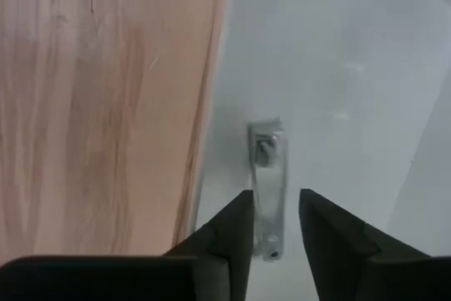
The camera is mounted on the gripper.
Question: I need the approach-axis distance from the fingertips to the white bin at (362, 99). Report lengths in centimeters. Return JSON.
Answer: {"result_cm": 4.2}

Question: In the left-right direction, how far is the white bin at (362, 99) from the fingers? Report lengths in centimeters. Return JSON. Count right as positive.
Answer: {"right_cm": 4.4}

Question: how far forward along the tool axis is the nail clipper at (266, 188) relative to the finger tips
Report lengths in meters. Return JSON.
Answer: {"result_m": 0.029}

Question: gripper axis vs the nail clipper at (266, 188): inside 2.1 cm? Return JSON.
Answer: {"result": true}

